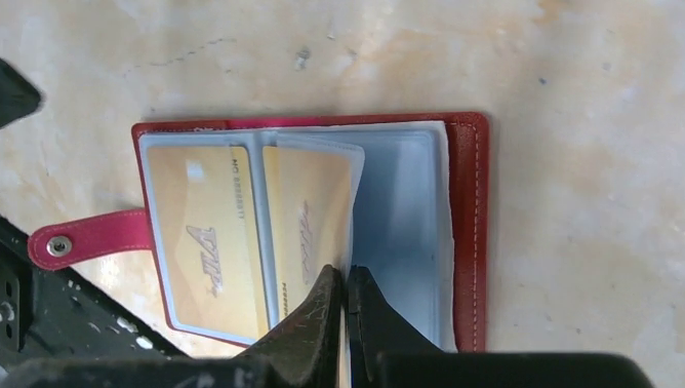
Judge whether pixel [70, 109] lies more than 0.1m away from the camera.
Yes.
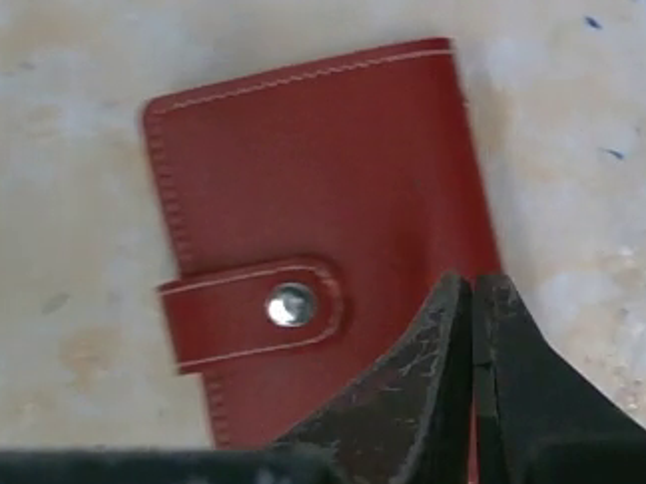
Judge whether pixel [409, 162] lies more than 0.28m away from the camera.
No.
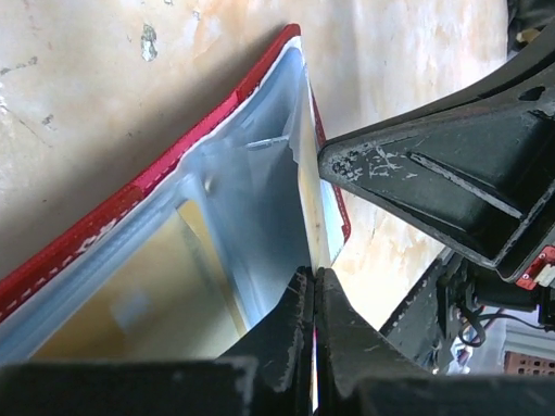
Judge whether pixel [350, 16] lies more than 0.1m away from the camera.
Yes.
